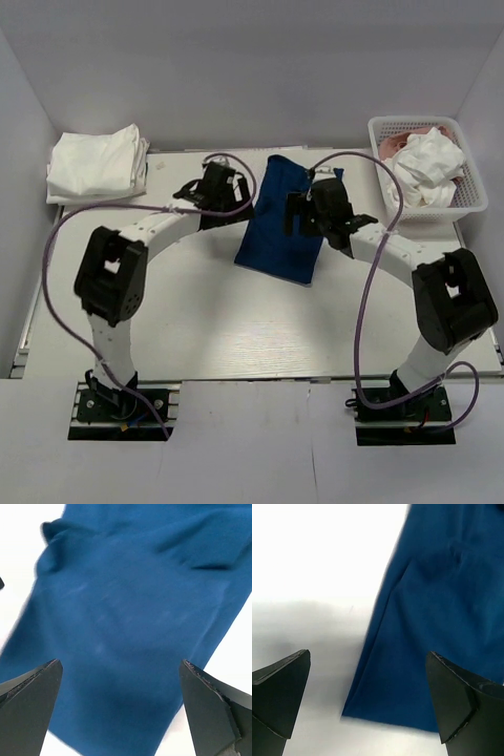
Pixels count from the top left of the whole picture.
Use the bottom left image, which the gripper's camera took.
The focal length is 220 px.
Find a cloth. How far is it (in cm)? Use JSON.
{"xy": [134, 627], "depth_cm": 22.8}
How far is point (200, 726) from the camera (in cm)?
10.7
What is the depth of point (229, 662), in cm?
21.4
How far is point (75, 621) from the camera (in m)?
0.24
